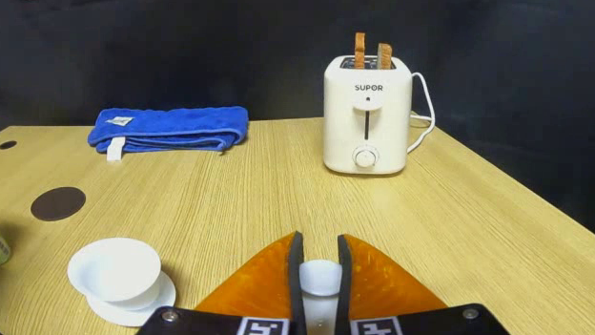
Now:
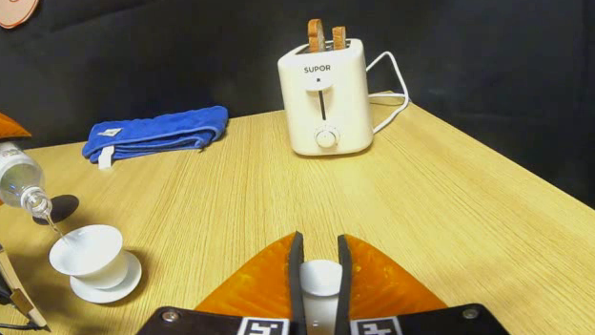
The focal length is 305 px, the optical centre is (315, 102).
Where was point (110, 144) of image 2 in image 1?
[121, 135]
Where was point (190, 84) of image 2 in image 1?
[213, 81]
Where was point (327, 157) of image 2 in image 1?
[361, 176]
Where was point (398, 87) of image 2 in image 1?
[424, 109]
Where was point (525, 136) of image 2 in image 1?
[537, 167]
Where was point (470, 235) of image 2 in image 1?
[506, 263]
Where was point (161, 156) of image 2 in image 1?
[178, 154]
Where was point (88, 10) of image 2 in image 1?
out of view
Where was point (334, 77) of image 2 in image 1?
[384, 98]
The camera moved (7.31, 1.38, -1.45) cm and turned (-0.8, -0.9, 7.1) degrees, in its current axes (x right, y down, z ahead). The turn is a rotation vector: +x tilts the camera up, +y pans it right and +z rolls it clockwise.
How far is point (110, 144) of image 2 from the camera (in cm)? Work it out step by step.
Same point in image 1: (121, 135)
Lens distortion: too large to triangulate
Depth ≈ 59.2 cm
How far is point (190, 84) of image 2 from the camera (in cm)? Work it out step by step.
Same point in image 1: (213, 81)
Lens distortion: too large to triangulate
Depth ≈ 69.3 cm
